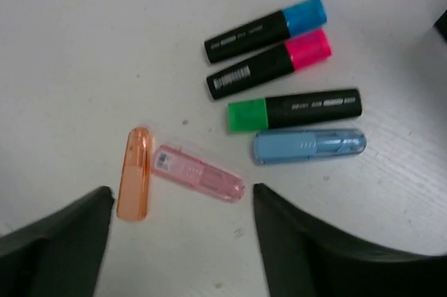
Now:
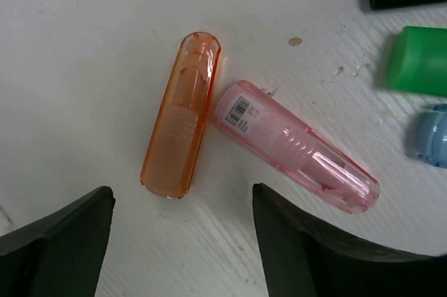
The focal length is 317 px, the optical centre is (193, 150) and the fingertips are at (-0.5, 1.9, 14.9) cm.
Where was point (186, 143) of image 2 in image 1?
[138, 185]
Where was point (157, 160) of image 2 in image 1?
[124, 199]
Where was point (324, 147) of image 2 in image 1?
[209, 168]
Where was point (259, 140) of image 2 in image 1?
[175, 173]
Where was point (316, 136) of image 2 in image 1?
[204, 164]
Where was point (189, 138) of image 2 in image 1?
[140, 182]
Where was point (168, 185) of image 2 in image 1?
[133, 213]
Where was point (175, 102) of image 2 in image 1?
[129, 164]
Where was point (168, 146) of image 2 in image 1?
[129, 189]
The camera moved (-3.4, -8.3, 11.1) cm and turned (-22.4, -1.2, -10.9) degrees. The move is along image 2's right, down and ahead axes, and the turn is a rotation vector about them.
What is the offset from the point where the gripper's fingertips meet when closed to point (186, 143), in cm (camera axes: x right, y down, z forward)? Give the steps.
In image 1: (138, 185)
Lens distortion: small
Corrected for the turn = (138, 185) rotated by (22.4, 1.2, 10.9) degrees = (149, 48)
Shift in y = 48 − 143 = -95 px
Pixels from centre = 48 − 150 = -102 px
Depth = (focal length × move down − pixels from centre × move ahead) ÷ shift = (317 × (-8.3) − (-102) × 11.1) ÷ (-95) = (-2631.1 − (-1132.2)) ÷ (-95) = -1498.9 ÷ (-95) = 15.8 cm
Right of the camera = (x − centre x) × depth ÷ focal length = (186 − 193) × 15.8 ÷ 317 = -0.3 cm
Down from the camera = (y − centre y) × depth ÷ focal length = (143 − 150) × 15.8 ÷ 317 = -0.3 cm
Offset = (right, down, depth) − fingertips = (-0.3, -0.3, 15.8) − (-0.5, 1.9, 14.9) = (0.2, -2.2, 0.9) cm
Between the fingers? no
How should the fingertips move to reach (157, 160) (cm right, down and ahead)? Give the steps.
In image 1: (124, 199)
Lens distortion: small
Corrected for the turn = (124, 199) rotated by (22.4, 1.2, 10.9) degrees = (133, 60)
Shift in y = 60 − 160 = -100 px
Pixels from centre = 60 − 150 = -90 px
Depth = (focal length × move down − pixels from centre × move ahead) ÷ shift = (317 × (-8.3) − (-90) × 11.1) ÷ (-100) = (-2631.1 − (-999)) ÷ (-100) = -1632.1 ÷ (-100) = 16.3 cm
Right of the camera = (x − centre x) × depth ÷ focal length = (157 − 193) × 16.3 ÷ 317 = -1.9 cm
Down from the camera = (y − centre y) × depth ÷ focal length = (160 − 150) × 16.3 ÷ 317 = 0.5 cm
Offset = (right, down, depth) − fingertips = (-1.9, 0.5, 16.3) − (-0.5, 1.9, 14.9) = (-1.4, -1.4, 1.4) cm
Between the fingers? no
